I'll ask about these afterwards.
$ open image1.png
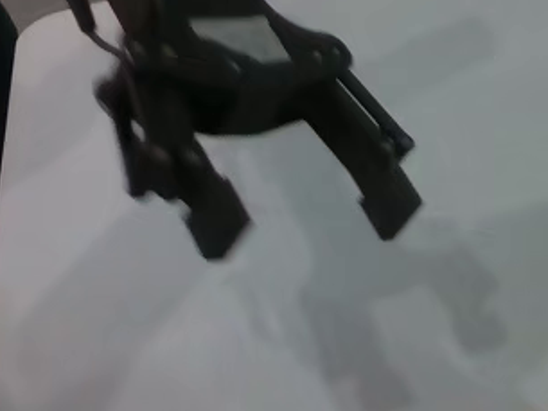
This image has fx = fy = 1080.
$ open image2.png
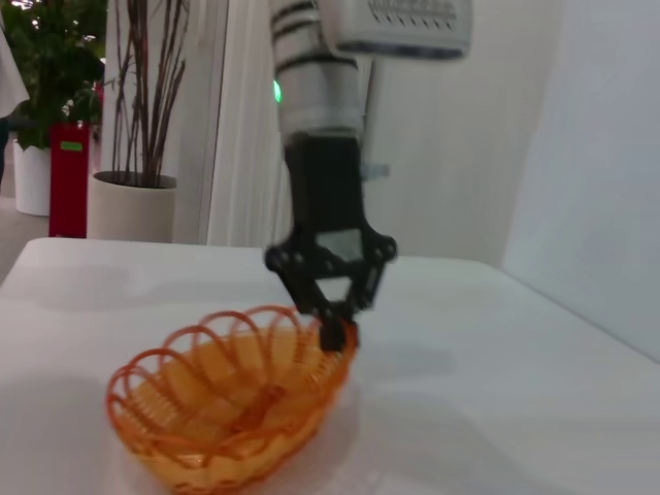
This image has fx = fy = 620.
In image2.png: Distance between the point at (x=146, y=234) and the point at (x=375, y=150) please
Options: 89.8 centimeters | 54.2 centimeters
89.8 centimeters

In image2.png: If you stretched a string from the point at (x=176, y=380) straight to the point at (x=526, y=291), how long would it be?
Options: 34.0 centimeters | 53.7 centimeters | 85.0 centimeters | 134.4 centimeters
53.7 centimeters

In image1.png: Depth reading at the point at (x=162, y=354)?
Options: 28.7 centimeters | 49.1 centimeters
49.1 centimeters

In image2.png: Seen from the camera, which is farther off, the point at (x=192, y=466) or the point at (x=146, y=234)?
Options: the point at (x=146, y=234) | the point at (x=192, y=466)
the point at (x=146, y=234)

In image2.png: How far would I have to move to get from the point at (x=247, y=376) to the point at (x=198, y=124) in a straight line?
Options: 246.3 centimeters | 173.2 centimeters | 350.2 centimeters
173.2 centimeters

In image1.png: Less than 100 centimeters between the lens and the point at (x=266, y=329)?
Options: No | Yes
Yes

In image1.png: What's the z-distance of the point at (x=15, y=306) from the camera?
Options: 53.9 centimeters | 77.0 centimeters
53.9 centimeters

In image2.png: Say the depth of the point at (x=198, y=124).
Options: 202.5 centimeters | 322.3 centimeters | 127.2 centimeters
202.5 centimeters

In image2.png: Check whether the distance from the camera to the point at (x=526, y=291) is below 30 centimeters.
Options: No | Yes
No

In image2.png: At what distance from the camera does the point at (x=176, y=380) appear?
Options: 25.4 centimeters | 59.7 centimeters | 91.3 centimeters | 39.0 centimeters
39.0 centimeters

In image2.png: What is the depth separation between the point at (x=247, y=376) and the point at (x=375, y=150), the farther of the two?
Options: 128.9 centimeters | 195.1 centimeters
128.9 centimeters

